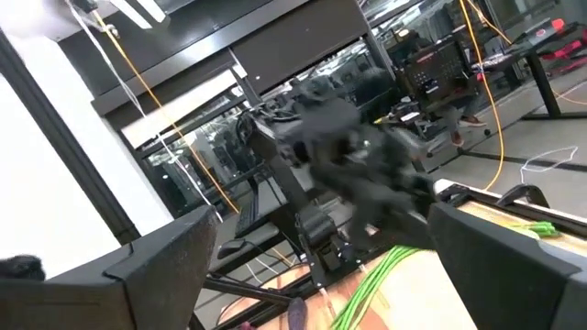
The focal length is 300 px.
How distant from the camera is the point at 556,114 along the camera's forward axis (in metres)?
2.908

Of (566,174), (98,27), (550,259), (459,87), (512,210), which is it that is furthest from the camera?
(98,27)

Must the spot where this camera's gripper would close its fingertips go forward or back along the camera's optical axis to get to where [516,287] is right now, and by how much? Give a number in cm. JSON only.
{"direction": "back", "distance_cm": 4.0}

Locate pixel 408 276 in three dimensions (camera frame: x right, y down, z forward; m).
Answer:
(0.221, 0.224, 0.596)

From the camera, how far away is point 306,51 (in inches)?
137.69

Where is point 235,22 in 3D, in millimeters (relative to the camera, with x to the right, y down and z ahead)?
(-733, -1635, 3369)

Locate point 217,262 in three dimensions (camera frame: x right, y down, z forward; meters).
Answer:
(-0.296, 0.353, 1.073)

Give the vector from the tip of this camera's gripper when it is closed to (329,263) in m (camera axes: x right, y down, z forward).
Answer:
(0.062, 0.215, 0.595)

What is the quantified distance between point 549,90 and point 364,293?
340.9 centimetres

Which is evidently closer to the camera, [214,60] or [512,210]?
[512,210]

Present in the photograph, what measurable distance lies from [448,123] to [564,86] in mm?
1417

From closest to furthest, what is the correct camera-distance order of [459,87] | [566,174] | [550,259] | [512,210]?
[550,259]
[512,210]
[566,174]
[459,87]

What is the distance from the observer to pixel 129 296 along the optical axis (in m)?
0.059

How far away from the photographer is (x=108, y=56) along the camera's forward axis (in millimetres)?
3288

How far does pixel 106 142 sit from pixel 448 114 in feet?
12.762

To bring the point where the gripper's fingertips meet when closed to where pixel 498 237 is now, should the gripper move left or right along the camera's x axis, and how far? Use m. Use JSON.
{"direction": "right", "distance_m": 0.041}

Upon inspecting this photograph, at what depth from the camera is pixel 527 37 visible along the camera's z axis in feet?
8.052

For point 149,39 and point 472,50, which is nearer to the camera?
point 472,50

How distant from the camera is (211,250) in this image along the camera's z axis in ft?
0.330

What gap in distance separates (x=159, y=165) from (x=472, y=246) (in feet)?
12.852

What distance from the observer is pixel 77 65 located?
3.267 m

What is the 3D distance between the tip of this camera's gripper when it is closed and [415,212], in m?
0.222

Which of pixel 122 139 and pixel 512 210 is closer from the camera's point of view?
pixel 512 210

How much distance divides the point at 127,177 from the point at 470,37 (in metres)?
3.695

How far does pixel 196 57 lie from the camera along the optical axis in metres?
3.380

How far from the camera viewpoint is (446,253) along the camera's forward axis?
0.312 ft

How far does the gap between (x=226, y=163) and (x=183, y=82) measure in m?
1.060
